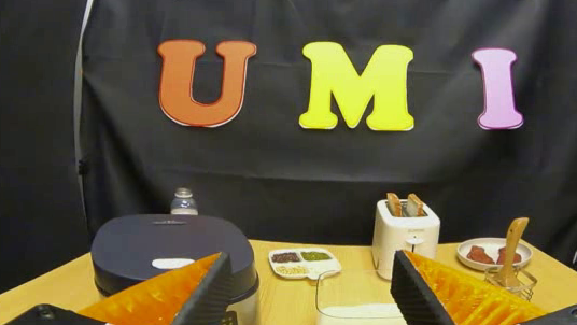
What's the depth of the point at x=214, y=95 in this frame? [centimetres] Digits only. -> 93.5
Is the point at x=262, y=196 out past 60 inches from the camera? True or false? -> False
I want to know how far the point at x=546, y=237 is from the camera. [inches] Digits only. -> 32.7
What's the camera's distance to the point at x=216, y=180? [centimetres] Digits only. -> 95.5
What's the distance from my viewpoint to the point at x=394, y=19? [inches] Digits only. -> 34.4
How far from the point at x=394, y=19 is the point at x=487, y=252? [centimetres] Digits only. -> 76.2
